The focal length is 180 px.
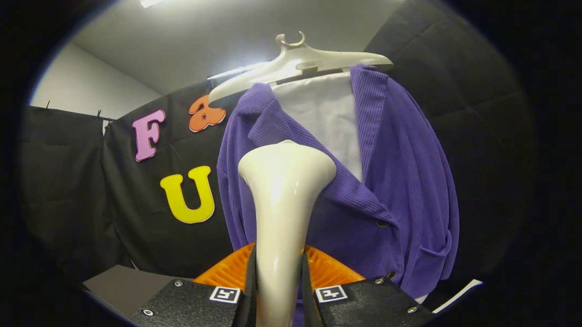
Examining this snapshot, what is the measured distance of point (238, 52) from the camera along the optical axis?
5.768 feet

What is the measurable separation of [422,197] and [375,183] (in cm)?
7.4

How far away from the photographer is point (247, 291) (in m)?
0.065

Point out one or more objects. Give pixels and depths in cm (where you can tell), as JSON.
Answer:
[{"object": "white panel", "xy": [328, 117], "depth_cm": 20.9}, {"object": "white hanger", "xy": [299, 64]}, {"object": "white garment steamer", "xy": [282, 193], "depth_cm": 12.6}, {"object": "purple ribbed cardigan", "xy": [401, 182], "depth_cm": 19.1}]

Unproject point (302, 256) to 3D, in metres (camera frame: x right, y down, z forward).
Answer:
(0.010, 0.075, 0.109)

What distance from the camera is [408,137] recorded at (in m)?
0.184

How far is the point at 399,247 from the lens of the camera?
185 mm

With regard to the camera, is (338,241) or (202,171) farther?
(202,171)

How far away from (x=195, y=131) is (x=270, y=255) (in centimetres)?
84.1

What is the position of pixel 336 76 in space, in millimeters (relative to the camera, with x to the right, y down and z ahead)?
(65, -138, 213)

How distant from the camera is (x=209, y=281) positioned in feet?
0.225

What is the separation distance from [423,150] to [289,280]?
0.215m

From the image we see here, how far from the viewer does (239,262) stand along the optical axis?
9.7 cm

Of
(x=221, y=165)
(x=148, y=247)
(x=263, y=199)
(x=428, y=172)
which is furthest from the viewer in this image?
(x=148, y=247)

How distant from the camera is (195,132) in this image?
76.6 cm

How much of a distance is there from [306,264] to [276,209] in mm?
49

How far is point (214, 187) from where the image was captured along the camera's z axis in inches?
28.38

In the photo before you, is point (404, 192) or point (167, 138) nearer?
point (404, 192)
